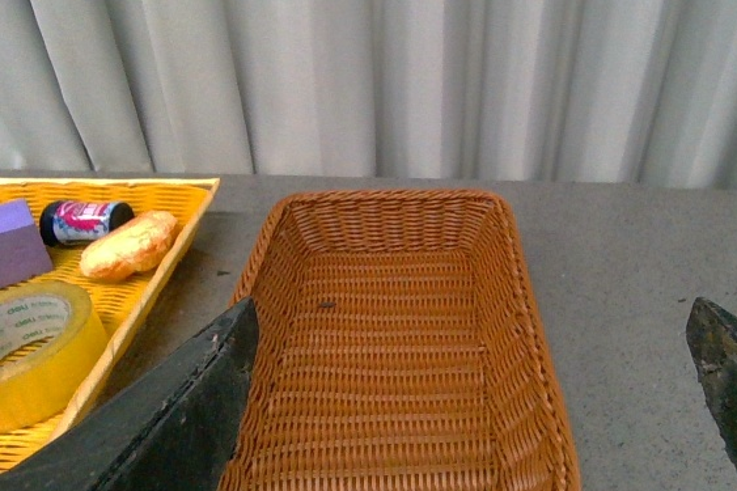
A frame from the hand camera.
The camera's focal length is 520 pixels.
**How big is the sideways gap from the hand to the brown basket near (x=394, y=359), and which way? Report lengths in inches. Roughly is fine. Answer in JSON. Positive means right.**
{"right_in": -1}

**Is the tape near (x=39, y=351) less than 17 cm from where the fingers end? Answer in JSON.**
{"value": false}

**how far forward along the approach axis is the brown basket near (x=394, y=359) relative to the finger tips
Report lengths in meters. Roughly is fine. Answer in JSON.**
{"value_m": 0.23}

